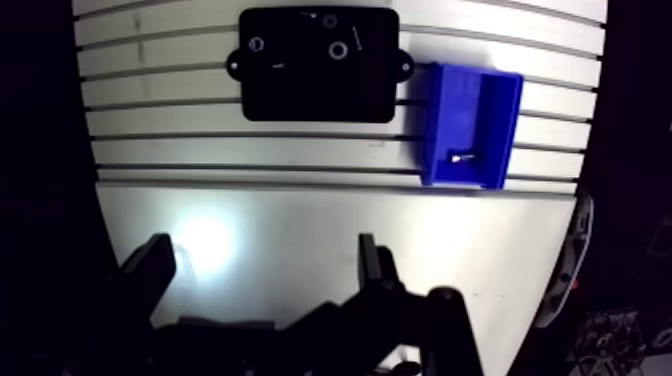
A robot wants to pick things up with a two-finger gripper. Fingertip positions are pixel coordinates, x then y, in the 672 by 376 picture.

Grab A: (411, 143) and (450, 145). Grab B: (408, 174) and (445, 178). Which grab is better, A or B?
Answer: A

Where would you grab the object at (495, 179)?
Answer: [[482, 132], [520, 139]]

